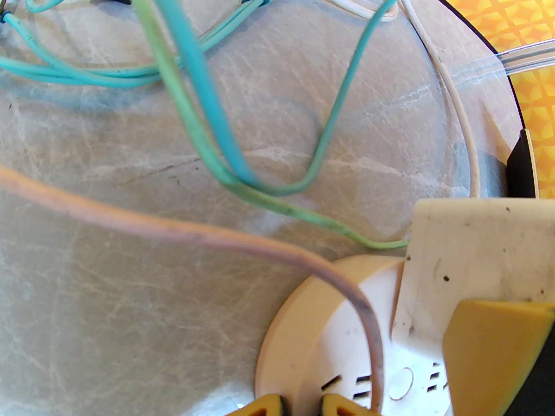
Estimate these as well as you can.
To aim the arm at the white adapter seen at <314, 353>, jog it 11 millimeters to the right and 16 millimeters up.
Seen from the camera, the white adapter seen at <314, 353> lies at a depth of 86 millimeters.
